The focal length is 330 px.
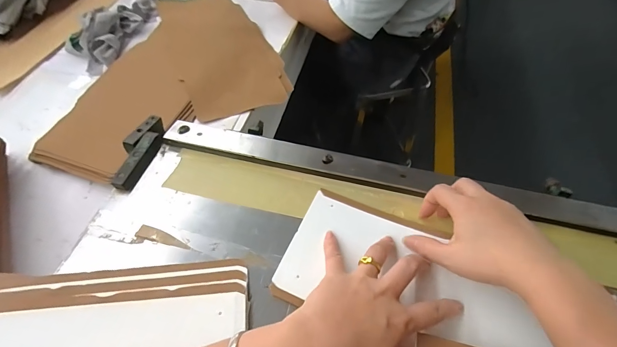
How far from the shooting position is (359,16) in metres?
0.72

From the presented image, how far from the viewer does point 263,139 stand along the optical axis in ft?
1.35

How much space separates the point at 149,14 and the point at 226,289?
743mm

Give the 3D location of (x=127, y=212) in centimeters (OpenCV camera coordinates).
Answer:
(-19.3, 4.2, 35.2)

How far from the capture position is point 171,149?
41.2cm

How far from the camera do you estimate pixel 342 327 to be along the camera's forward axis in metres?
0.24

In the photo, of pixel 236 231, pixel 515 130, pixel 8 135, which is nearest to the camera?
pixel 236 231

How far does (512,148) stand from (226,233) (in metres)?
2.12

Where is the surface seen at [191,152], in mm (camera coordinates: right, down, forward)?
(-144, -26, 408)

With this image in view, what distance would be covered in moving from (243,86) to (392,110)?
1014mm

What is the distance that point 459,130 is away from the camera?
2304mm

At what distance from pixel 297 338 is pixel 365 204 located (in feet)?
0.61

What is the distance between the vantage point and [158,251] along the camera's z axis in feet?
1.09

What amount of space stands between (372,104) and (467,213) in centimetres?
133.2

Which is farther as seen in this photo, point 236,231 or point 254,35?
point 254,35

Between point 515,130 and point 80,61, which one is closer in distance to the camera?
point 80,61

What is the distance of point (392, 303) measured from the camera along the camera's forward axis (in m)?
0.26

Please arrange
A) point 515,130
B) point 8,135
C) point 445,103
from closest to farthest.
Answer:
1. point 8,135
2. point 445,103
3. point 515,130

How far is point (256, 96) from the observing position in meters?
0.63

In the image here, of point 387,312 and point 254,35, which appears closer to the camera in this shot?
point 387,312

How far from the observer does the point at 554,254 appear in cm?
24.9

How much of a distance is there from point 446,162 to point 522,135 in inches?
26.36

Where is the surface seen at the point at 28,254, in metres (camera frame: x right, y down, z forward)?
(-0.384, 0.110, 0.453)
